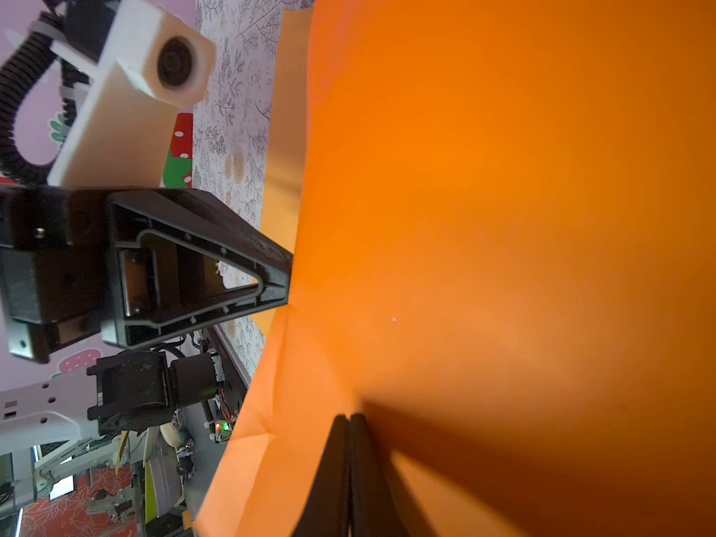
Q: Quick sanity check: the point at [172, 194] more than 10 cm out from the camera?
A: yes
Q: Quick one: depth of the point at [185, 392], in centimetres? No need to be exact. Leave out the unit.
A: 40
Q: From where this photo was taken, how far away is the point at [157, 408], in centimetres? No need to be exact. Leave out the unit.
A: 37
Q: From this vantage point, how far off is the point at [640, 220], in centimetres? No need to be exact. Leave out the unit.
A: 5
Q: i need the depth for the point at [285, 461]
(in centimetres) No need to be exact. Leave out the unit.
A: 13
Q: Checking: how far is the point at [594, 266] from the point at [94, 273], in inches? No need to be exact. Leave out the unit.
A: 7
